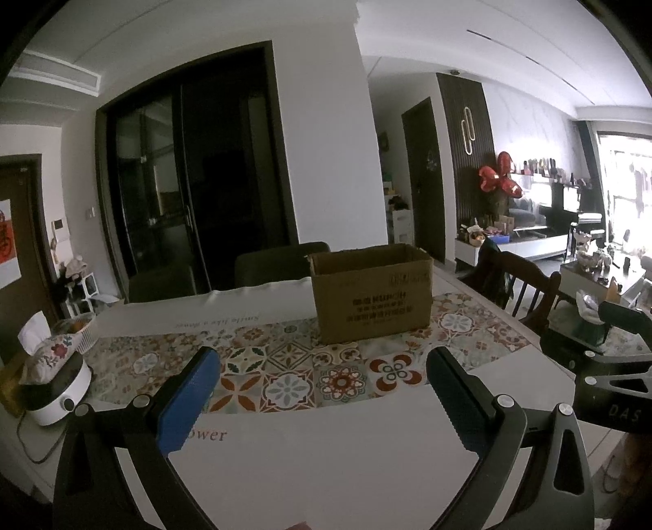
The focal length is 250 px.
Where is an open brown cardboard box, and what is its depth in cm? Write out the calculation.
Position in the image: (372, 294)
Edges: (314, 299), (432, 283)
Span in pixels = √((432 - 314)² + (299 - 283)²) = 119 px
Real span ≈ 22.5 cm
Distance = focal length × real span / span in pixels = 250 × 22.5 / 119 = 47.3 cm
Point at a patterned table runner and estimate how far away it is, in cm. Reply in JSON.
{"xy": [285, 375], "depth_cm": 41.6}
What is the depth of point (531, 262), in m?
0.542
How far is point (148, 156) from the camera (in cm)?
137.9
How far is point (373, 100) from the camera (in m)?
2.926
